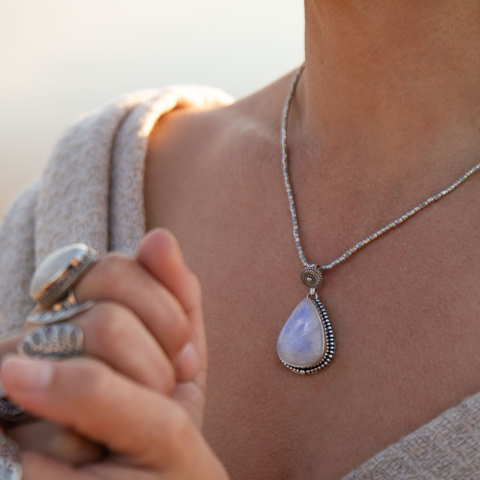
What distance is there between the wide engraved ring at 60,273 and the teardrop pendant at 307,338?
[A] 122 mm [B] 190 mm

A

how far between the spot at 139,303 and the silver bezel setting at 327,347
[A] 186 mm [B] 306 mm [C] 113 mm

C

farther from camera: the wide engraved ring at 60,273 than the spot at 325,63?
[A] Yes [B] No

B

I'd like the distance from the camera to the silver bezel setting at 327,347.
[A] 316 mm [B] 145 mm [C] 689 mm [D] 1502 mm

A

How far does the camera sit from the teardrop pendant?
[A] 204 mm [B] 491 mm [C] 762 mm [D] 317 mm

D

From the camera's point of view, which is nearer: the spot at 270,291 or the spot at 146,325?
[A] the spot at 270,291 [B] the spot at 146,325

B

